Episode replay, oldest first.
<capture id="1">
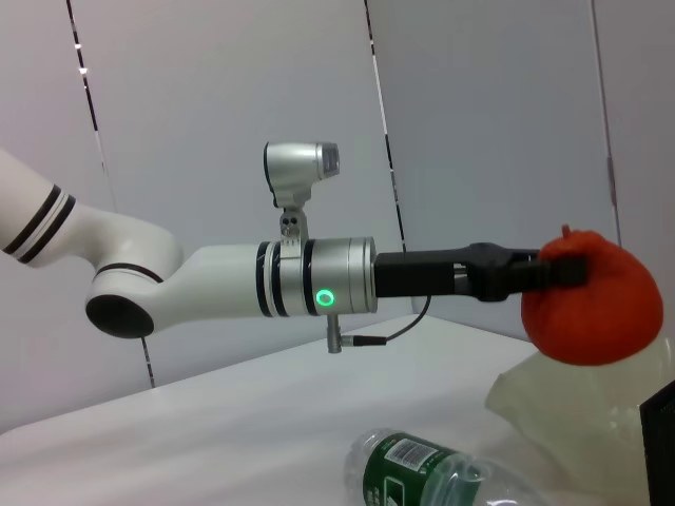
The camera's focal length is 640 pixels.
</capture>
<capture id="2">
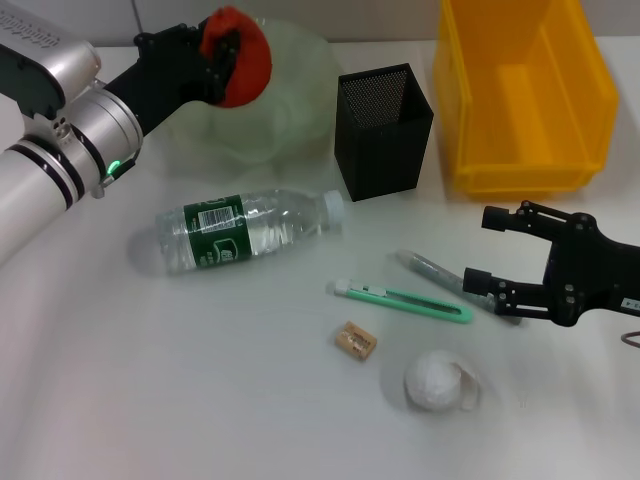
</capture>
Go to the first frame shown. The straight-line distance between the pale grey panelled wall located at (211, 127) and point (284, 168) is 46.2 centimeters.
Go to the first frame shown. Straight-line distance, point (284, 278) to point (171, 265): 10.8 centimeters.
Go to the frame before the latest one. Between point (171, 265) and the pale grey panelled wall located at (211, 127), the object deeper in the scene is the pale grey panelled wall located at (211, 127).
